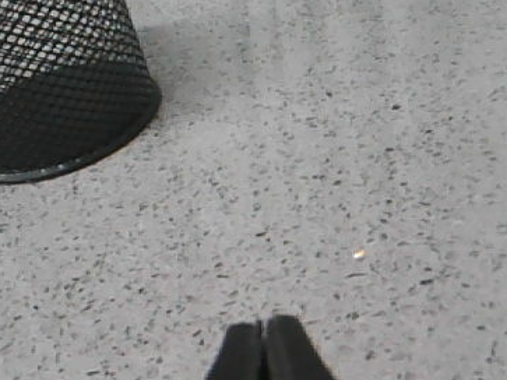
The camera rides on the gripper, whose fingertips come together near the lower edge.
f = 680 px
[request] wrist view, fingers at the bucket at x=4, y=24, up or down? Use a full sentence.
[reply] Aiming the end effector at the bucket requires, in the camera image, a move up.
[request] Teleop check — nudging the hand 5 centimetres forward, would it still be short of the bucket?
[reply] Yes.
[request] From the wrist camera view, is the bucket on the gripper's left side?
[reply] Yes.
